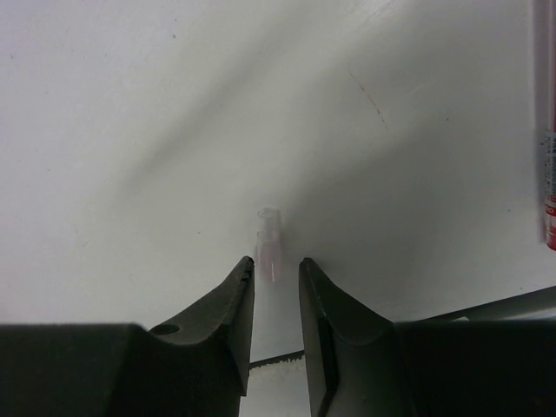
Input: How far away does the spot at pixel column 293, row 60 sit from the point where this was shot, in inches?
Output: approximately 4.3 in
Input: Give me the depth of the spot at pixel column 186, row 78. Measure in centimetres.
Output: approximately 12.6 cm
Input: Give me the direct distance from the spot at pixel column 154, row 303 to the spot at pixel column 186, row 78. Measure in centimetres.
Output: approximately 13.7 cm
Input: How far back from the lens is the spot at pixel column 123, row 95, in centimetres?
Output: approximately 14.0 cm
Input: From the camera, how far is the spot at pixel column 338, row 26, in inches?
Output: approximately 3.9 in
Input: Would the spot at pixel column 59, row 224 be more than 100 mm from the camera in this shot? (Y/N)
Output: Y
